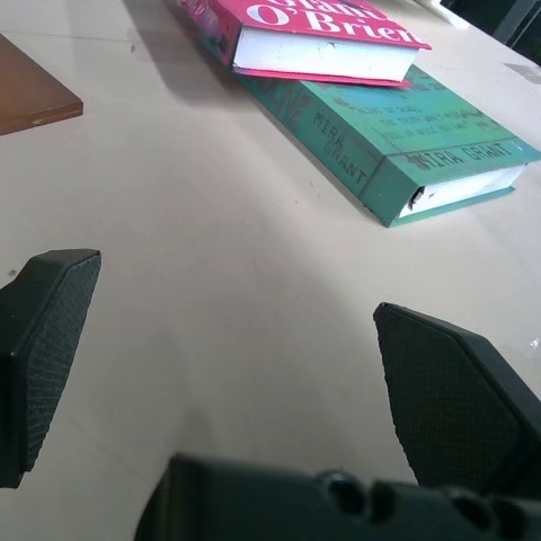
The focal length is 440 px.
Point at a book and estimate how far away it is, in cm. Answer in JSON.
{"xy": [313, 40], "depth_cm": 27.4}
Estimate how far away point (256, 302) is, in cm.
18.0
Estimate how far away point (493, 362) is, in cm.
7.1
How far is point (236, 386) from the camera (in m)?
0.150
